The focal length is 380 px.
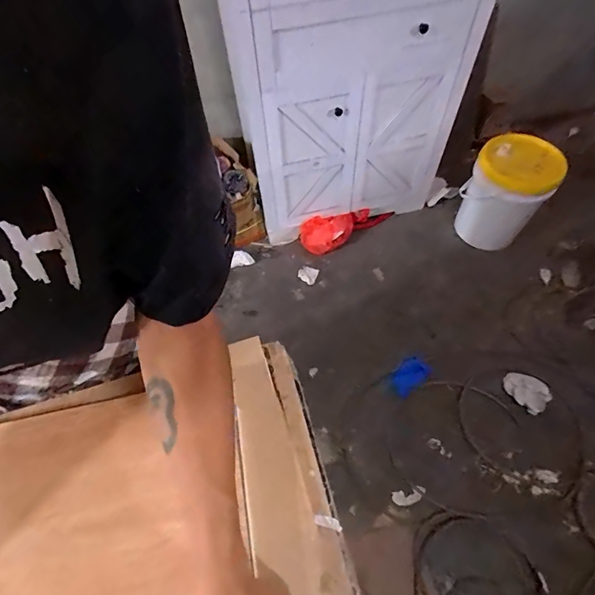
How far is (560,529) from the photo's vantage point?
106.3 centimetres

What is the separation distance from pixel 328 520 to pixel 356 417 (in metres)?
0.948

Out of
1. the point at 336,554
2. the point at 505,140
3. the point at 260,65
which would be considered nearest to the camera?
the point at 336,554

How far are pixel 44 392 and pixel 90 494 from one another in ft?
0.540

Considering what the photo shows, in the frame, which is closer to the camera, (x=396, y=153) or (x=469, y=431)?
(x=469, y=431)

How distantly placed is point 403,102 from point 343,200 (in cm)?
44.1

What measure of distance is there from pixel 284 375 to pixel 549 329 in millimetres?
1309

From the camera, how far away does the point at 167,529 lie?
39.1 cm

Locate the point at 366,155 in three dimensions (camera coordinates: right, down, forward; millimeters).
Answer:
(248, -516, 1366)

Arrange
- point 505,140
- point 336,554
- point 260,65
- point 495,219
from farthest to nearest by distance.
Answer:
point 495,219
point 505,140
point 260,65
point 336,554

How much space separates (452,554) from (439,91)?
134.2 centimetres

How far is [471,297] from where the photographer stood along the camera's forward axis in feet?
5.010

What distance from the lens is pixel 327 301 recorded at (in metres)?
1.551

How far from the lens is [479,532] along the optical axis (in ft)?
3.556

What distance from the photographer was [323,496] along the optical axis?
424 mm

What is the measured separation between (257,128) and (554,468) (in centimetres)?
138.8

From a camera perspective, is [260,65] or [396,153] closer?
[260,65]

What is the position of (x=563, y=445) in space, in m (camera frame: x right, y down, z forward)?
(0.815, 0.453, 1.155)

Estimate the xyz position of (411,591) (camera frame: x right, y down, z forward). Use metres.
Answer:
(0.315, 0.813, 1.040)

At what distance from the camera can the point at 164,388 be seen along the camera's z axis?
1.076 feet

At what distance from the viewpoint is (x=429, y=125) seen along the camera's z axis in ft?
4.112

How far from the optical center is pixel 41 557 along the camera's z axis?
0.380 meters
